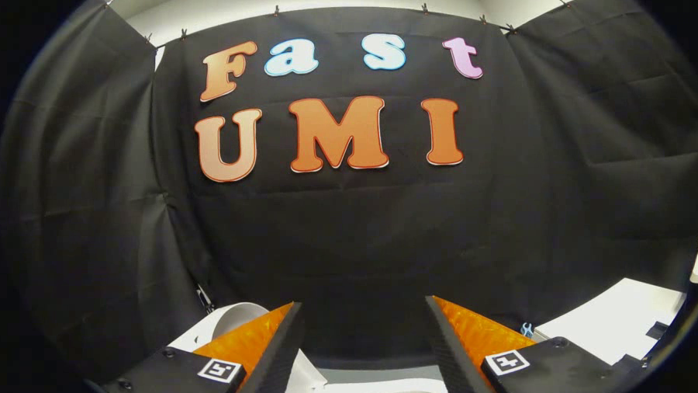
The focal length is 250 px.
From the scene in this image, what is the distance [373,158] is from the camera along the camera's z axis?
103.6 centimetres

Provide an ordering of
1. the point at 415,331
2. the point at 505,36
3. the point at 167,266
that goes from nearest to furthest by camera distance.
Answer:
the point at 167,266
the point at 415,331
the point at 505,36

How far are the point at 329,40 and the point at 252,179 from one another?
0.916 metres

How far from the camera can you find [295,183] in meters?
1.035

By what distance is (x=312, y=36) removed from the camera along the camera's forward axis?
1.105m

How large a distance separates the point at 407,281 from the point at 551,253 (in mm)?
822

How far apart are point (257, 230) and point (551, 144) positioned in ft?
5.277

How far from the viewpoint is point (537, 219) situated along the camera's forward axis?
1.036 m

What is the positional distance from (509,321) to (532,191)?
829mm

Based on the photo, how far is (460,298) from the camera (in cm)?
104.2

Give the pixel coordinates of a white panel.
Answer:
[304,390]

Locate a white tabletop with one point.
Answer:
(621, 321)

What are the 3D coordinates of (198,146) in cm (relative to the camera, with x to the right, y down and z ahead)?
(-73.1, -28.0, 105.5)

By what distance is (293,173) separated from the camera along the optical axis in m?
1.034

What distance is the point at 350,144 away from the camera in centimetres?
104.3

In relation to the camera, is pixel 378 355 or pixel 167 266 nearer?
pixel 167 266

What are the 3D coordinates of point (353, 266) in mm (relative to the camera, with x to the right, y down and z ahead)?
(16, 343, 1048)

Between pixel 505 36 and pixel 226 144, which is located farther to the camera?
pixel 505 36

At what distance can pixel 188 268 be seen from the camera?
1.032m
